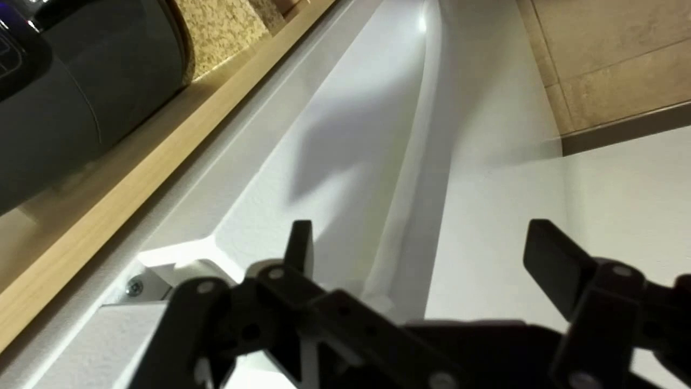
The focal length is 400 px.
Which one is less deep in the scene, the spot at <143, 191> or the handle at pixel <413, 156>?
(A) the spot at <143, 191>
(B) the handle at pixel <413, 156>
B
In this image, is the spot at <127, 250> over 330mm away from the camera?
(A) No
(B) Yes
A
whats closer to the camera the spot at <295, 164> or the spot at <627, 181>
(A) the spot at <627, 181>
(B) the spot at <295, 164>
B
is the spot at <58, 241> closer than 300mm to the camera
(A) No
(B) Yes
B
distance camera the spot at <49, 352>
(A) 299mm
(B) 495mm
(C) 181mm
C
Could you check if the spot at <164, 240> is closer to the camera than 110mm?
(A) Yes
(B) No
B
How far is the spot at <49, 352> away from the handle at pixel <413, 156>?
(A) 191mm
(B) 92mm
A
